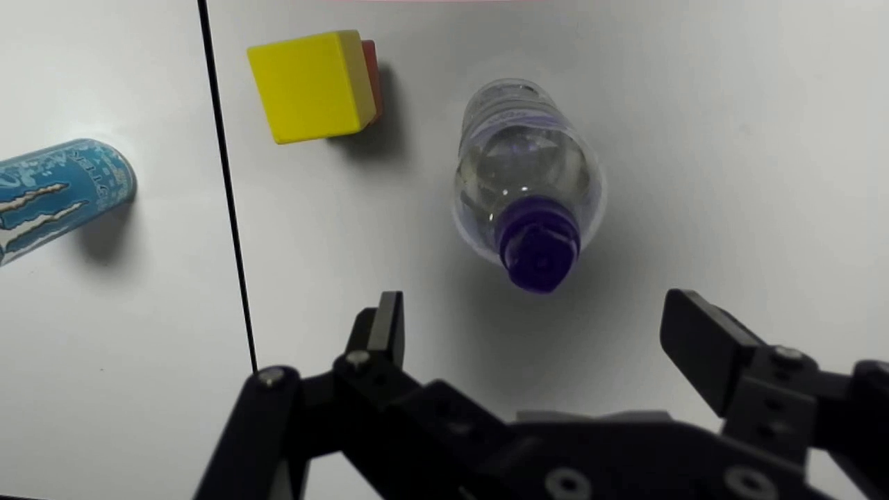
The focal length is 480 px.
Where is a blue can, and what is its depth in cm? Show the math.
Pixel: (69, 187)
Edge pixels: (33, 152), (73, 230)
Apparent span = sqrt((73 - 33)^2 + (230 - 152)^2) = 88 px
Real span: about 6.5 cm
Depth = focal length * real span / apparent span = 480 * 6.5 / 88 = 35.5 cm
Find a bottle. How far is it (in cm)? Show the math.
Pixel: (524, 167)
Edge pixels: (470, 244), (570, 126)
Apparent span = sqrt((570 - 470)^2 + (244 - 126)^2) = 155 px
Real span: about 7.2 cm
Depth = focal length * real span / apparent span = 480 * 7.2 / 155 = 22.3 cm
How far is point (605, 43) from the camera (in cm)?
36.2
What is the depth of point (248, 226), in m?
0.451
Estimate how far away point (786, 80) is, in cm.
36.3
